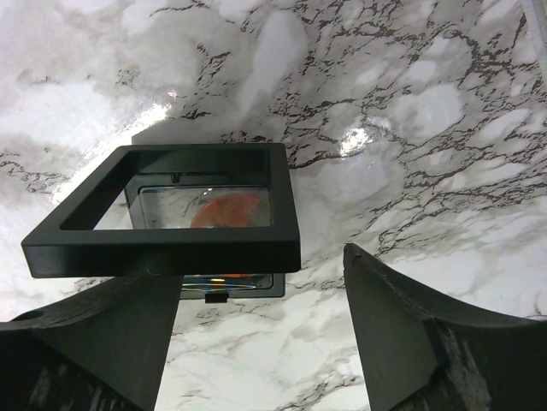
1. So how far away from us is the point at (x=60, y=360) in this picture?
6.4 cm
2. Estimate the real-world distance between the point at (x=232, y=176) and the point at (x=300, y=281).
7.2 cm
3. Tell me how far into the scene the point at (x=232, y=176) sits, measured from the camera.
14.4 cm
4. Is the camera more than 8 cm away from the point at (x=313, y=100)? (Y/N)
Y
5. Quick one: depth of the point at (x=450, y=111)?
14.3 cm
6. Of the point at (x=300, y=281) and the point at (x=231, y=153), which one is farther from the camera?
the point at (x=300, y=281)
